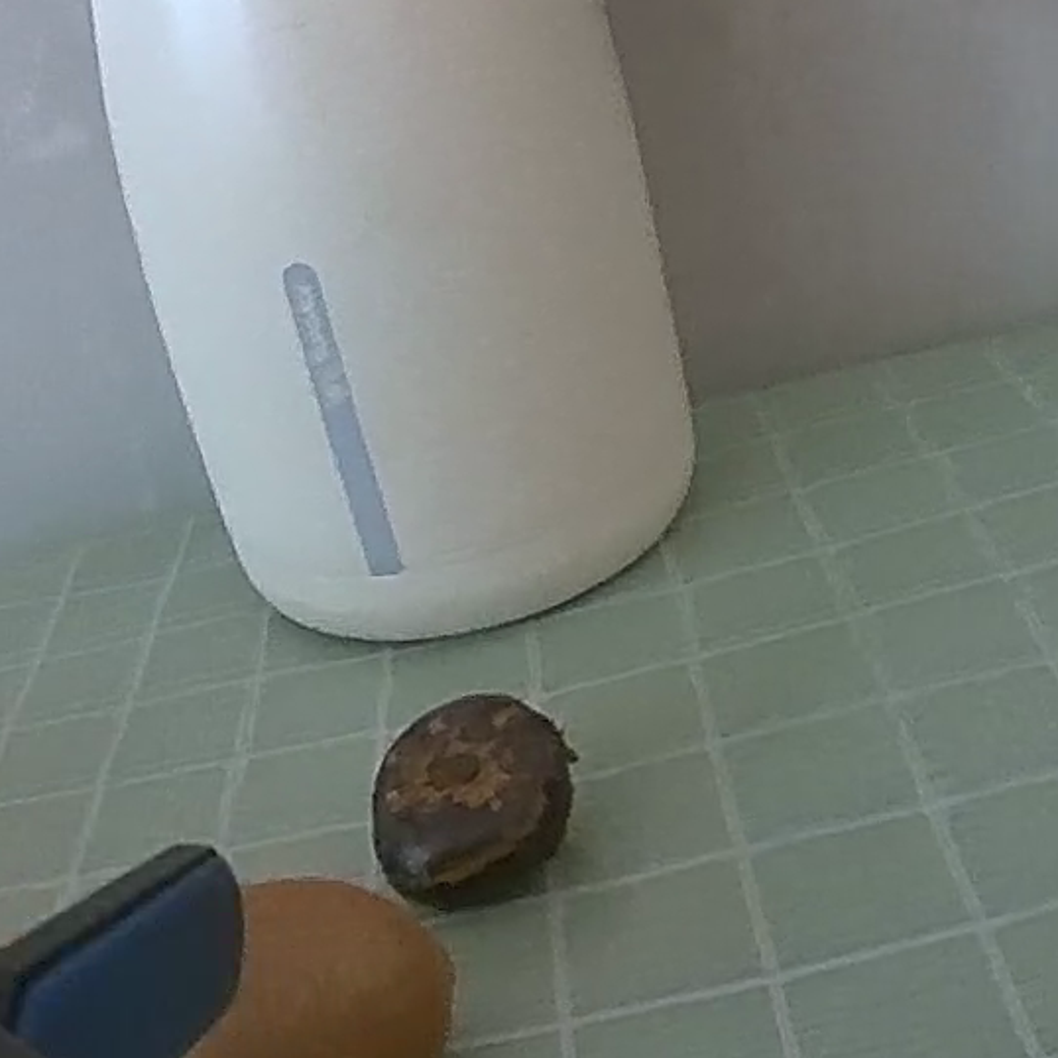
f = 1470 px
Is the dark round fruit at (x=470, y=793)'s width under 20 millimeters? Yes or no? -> No.
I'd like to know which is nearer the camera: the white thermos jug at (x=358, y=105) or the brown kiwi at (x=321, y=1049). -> The brown kiwi.
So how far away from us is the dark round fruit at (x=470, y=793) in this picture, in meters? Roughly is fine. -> 0.27 meters.
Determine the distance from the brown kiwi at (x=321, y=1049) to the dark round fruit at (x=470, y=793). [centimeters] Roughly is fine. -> 7 centimeters.
